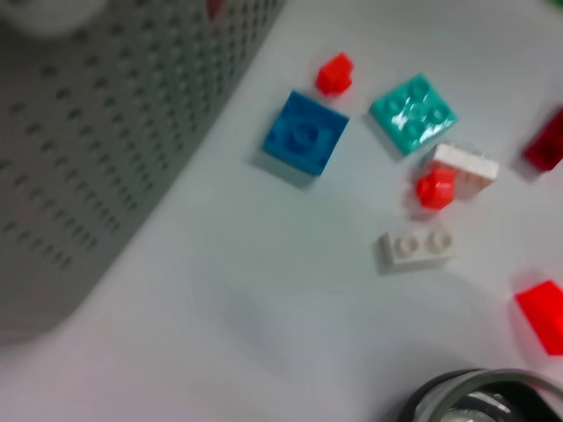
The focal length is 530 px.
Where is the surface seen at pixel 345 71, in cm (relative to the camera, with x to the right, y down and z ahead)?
(3.4, -7.1, 26.6)

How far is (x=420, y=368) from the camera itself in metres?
0.242

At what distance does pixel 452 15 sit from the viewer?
299 mm

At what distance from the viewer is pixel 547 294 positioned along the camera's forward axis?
0.816ft

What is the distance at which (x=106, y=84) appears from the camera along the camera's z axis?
13.7 cm

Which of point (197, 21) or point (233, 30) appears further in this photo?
point (233, 30)

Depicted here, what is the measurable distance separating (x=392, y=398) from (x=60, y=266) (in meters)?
0.150

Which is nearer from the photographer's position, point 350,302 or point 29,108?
point 29,108

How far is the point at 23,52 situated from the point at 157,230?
0.154 metres

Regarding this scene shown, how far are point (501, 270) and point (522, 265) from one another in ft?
0.036

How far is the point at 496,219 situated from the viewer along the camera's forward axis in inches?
10.48

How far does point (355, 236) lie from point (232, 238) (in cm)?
5.9

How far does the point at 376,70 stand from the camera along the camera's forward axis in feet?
0.933

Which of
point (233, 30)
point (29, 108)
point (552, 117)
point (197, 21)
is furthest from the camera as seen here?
point (552, 117)

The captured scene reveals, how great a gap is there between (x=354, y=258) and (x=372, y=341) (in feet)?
0.128

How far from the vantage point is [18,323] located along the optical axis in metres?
0.182

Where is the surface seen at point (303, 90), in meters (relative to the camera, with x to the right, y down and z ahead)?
(0.014, -0.064, 0.277)

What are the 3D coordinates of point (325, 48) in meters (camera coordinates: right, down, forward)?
(0.026, -0.088, 0.285)

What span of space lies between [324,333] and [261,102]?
119mm

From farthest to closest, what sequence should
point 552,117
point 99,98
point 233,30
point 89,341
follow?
point 552,117 → point 89,341 → point 233,30 → point 99,98

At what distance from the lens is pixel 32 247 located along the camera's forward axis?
0.152 metres

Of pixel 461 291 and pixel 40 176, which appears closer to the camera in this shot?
pixel 40 176

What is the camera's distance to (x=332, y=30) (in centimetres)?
28.9
